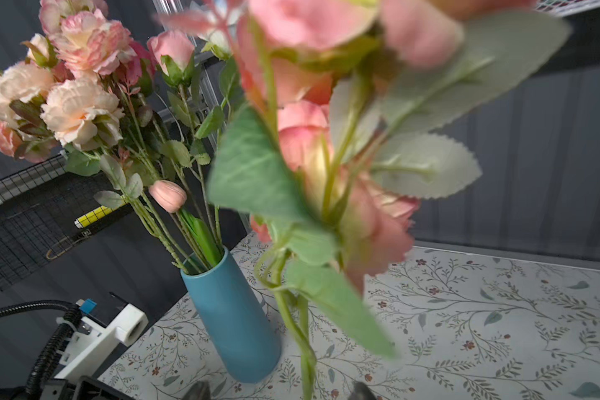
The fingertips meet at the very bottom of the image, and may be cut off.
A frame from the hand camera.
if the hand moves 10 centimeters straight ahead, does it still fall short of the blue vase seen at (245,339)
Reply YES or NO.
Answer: YES
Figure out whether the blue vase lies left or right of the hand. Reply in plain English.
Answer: Left for the blue vase.
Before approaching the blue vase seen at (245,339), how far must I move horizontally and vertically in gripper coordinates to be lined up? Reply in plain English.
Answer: It's 4.7 centimeters to the left and 22.6 centimeters down.
